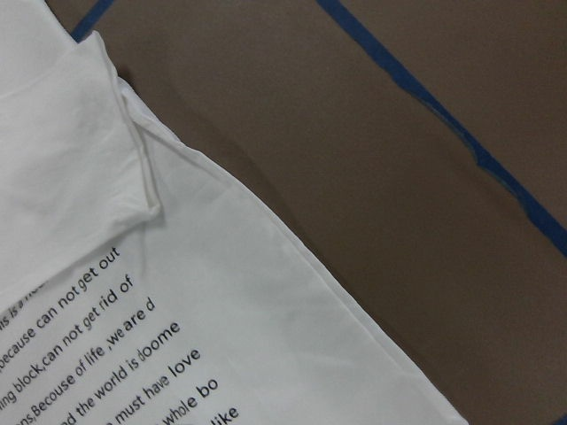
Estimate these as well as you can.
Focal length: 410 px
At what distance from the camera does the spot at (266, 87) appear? approximately 26.4cm
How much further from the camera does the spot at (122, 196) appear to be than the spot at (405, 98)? approximately 3.9cm
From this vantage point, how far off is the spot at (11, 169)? approximately 30.1cm
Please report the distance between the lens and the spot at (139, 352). approximately 28.2cm
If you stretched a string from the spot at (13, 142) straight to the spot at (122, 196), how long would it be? approximately 9.8cm
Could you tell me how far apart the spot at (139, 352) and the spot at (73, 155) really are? approximately 14.6cm
